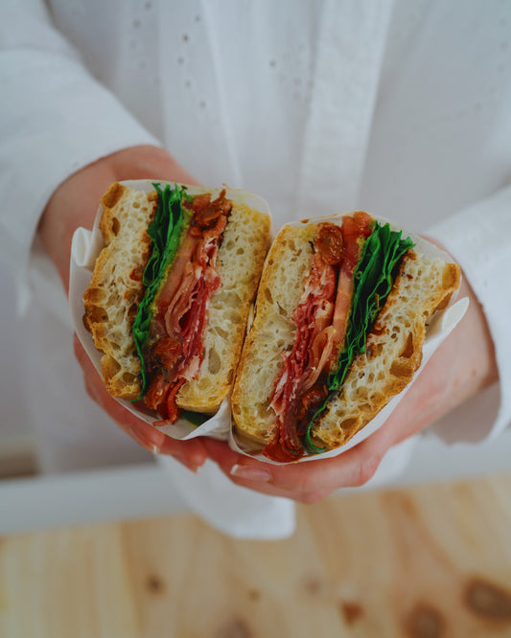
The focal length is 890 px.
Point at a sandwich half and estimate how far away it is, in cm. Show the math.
Location: (334, 332)
Opposite edges: (263, 451), (395, 231)
Span in the image = sqrt((395 - 263)^2 + (451 - 231)^2) = 257 px
True span: about 11.0 cm
Distance from the camera = focal length * true span / span in the image = 890 * 11.0 / 257 = 38.1 cm
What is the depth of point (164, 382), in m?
0.382
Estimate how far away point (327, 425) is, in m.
0.376
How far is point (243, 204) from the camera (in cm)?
40.1
